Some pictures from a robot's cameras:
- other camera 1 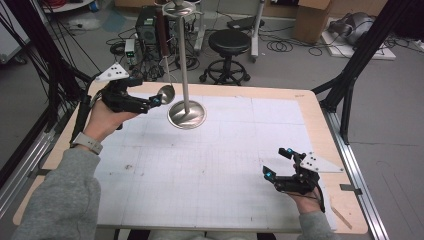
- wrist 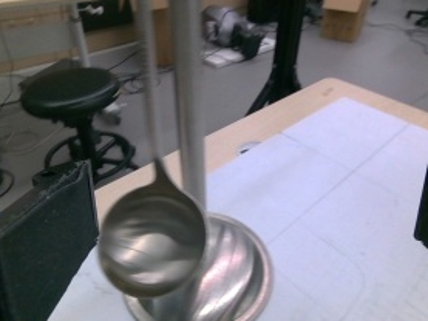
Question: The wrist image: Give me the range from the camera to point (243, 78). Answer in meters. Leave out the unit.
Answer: 2.28

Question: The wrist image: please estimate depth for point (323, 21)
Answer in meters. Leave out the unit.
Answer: 2.89

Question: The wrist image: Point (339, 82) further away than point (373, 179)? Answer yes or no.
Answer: Yes

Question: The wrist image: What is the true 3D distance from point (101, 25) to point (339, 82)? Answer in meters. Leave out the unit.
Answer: 2.24

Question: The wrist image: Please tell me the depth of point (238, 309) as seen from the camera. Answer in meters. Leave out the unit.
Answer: 0.30

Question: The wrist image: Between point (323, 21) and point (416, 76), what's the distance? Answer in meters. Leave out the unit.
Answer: 0.96

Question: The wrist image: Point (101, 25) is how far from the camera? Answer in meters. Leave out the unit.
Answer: 2.49

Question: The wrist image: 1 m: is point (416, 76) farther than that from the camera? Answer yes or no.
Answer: Yes

